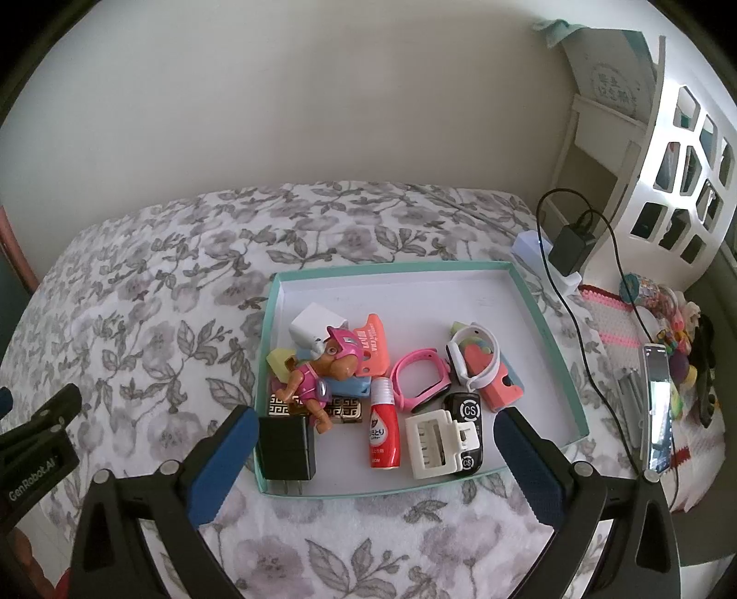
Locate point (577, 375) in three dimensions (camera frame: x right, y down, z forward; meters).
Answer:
(0.240, 0.060, 0.266)

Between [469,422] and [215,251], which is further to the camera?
[215,251]

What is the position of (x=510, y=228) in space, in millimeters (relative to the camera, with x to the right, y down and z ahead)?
(238, -167, 433)

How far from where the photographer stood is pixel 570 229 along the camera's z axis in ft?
0.93

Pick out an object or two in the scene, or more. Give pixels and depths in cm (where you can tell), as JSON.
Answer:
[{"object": "black plug adapter", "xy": [286, 449], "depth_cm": 18.9}, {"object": "phone", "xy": [659, 410]}, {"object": "pink watch band", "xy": [417, 380]}, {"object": "white lattice shelf", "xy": [677, 152]}, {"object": "teal-rimmed white tray", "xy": [526, 297], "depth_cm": 30.5}, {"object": "white watch band", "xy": [475, 357]}]

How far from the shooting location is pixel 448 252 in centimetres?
37.9

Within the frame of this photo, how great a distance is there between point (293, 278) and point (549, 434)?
12.67 inches

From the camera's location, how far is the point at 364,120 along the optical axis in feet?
1.46

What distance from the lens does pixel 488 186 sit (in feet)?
1.78

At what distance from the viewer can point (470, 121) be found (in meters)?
0.43

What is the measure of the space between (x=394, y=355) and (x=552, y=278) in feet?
0.85

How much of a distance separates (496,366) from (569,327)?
0.17 meters

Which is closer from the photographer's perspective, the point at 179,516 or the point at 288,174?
the point at 179,516

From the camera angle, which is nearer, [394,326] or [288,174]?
[394,326]

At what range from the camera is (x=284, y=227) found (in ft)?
1.34

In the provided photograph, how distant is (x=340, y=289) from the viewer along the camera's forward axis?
12.92 inches

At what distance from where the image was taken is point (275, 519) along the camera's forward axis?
0.18m

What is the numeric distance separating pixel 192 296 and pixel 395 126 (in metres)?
0.47
